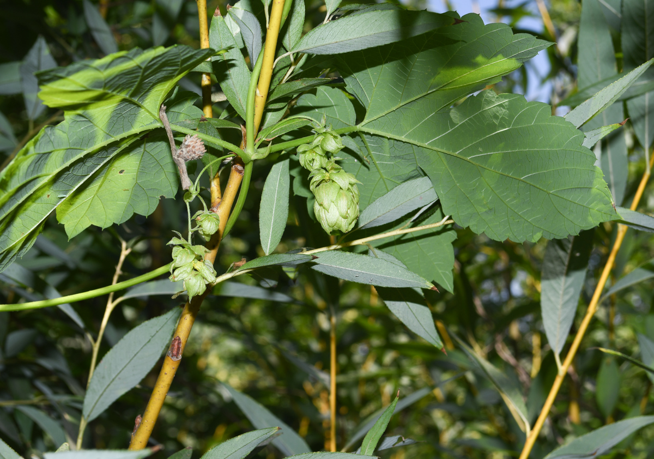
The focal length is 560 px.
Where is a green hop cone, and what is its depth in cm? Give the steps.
Location: (334, 198)
Edges: (329, 161), (342, 231)
Size in pixels = sqrt((342 - 329)**2 + (231 - 161)**2) = 71 px
Actual size ~ 2.7 cm
Depth = focal length * actual size / size in pixels = 560 * 2.7 / 71 = 21.3 cm
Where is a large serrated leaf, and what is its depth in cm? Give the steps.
Location: (477, 133)
Edges: (353, 52), (595, 225)
Size in pixels = sqrt((595 - 353)**2 + (225 - 52)**2) = 297 px
Actual size ~ 12.2 cm
Depth = focal length * actual size / size in pixels = 560 * 12.2 / 297 = 23.0 cm
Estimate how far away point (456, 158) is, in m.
0.234
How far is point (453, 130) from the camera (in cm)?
23.3
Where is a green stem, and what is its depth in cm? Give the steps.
Location: (252, 106)
Edges: (246, 161), (262, 48)
Size in pixels = sqrt((262 - 246)**2 + (161 - 48)**2) = 114 px
Actual size ~ 4.1 cm
Depth = focal length * actual size / size in pixels = 560 * 4.1 / 114 = 20.1 cm
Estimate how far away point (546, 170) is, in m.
0.224
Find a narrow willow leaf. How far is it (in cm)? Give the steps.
Location: (368, 31)
Edges: (290, 49), (452, 17)
Size in pixels = sqrt((452 - 290)**2 + (49 - 17)**2) = 165 px
Actual size ~ 5.9 cm
Depth = focal length * actual size / size in pixels = 560 * 5.9 / 165 = 20.0 cm
